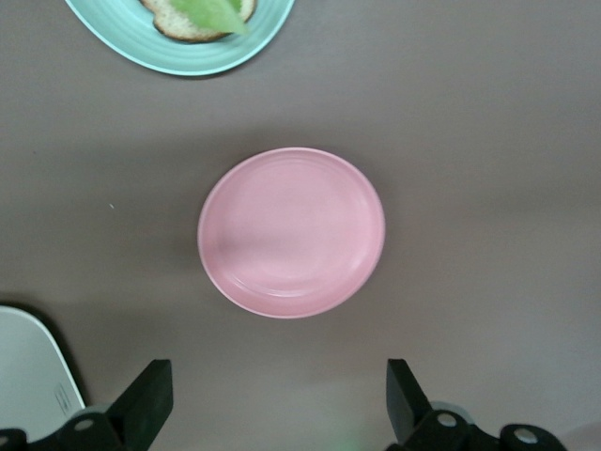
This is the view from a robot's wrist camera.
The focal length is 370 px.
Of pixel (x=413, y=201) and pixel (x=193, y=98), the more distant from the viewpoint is pixel (x=413, y=201).
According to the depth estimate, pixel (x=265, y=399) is 19.6 in from the camera.
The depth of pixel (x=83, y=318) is 16.2 in.
